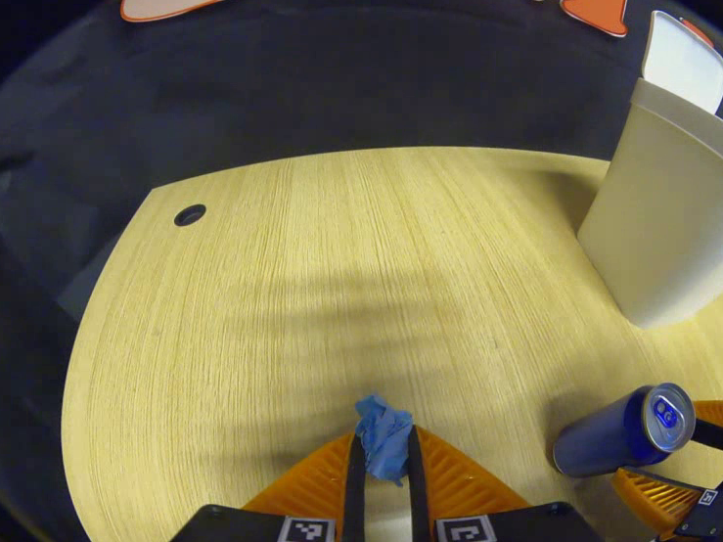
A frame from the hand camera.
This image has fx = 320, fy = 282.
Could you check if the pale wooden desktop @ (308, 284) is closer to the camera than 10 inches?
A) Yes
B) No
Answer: B
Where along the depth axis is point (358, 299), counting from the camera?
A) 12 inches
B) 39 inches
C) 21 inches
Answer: A
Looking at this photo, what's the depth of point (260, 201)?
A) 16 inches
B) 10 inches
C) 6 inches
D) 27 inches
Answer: A
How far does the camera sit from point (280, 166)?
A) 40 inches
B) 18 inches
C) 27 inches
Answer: B
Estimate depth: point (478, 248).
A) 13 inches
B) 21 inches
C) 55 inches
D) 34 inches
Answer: A
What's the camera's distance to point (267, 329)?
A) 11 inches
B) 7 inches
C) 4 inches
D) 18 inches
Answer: A
